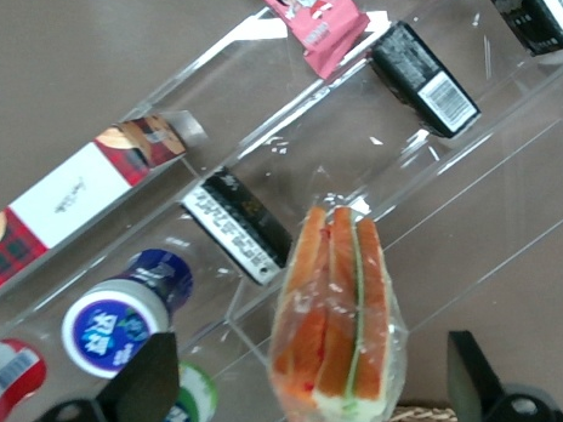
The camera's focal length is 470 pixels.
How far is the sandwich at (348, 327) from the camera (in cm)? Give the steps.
Real size: about 6.1 cm
Opposite edges: (274, 316), (407, 337)
Size in the image = sqrt((407 - 274)^2 + (337 - 316)^2) = 135 px
Depth = focal length * real size / size in the image = 470 * 6.1 / 135 = 21.2 cm
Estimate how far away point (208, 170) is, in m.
0.422
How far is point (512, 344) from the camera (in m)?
0.457
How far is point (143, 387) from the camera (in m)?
0.117
